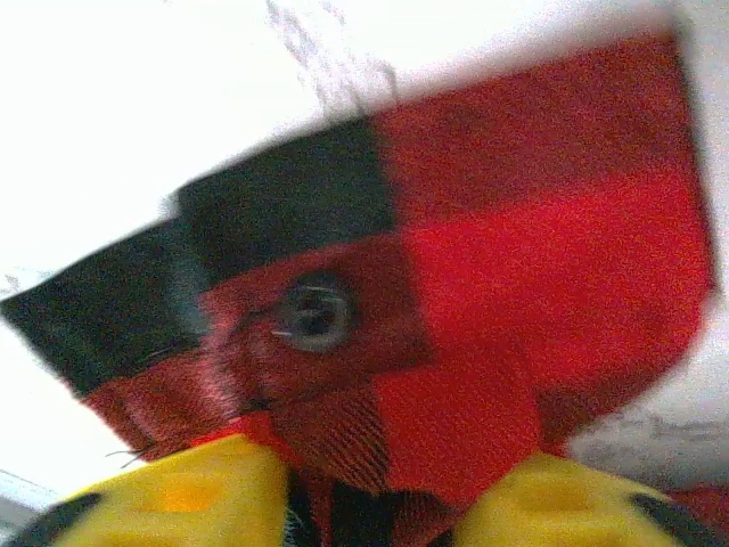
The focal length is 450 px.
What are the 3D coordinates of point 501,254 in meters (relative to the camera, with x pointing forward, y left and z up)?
(0.066, -0.020, 0.003)

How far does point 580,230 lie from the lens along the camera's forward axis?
0.214 ft

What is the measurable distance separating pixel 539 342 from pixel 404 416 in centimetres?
2.4

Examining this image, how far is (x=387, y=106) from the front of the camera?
0.204ft

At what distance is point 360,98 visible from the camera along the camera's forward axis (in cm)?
6.2

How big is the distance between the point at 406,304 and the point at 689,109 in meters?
0.048

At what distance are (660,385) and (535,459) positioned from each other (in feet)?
0.105

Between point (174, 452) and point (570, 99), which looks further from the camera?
point (174, 452)

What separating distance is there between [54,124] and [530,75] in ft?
0.230

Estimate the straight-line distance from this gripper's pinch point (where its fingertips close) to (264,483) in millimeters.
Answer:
27

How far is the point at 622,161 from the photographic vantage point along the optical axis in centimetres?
6.2

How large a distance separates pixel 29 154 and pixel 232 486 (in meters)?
0.060

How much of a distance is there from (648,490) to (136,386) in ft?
0.273

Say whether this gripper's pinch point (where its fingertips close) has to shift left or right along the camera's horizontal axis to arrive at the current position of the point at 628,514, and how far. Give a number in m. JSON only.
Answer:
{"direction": "right", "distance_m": 0.034}

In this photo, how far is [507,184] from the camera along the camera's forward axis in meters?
0.064

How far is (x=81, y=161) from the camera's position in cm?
7.0

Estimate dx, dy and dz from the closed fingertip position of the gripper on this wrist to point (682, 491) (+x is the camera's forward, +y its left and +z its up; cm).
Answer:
(0.5, -7.0, -1.1)

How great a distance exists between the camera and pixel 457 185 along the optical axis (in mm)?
64

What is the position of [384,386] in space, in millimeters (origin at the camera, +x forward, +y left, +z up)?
(71, -3, -17)

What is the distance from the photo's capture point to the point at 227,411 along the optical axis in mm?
76

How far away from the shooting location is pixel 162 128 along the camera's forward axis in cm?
6.7

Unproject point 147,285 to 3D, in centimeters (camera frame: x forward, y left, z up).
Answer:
(7.4, 3.6, -0.1)
